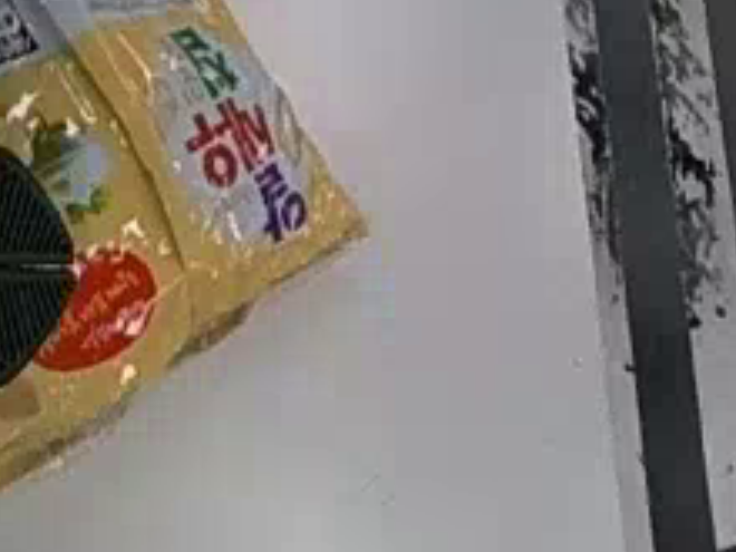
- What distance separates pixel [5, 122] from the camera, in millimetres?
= 214
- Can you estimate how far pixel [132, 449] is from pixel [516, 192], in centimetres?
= 29.6
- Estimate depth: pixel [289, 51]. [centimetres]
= 36.7
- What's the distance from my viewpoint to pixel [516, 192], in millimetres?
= 475
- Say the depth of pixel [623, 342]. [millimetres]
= 1974
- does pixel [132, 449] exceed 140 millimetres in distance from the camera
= yes
